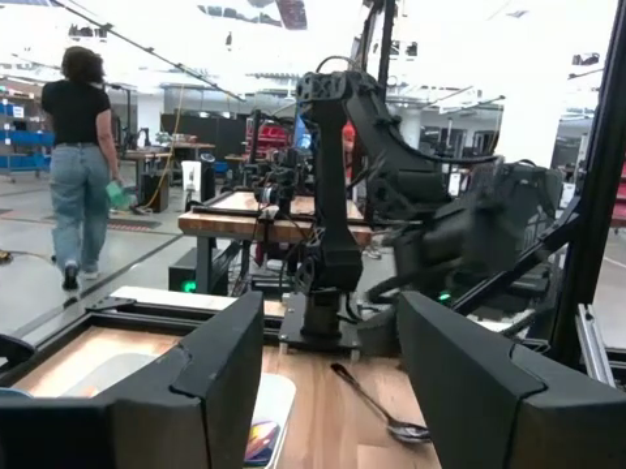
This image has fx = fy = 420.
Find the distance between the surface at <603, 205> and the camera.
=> About 59.1 centimeters.
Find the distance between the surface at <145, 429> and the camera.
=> About 3.9 centimeters.
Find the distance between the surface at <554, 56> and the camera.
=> About 411.2 centimeters.
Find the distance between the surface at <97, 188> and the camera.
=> About 291.9 centimeters.
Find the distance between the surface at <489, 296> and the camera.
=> About 62.9 centimeters.
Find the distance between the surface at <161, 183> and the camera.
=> About 520.1 centimeters.
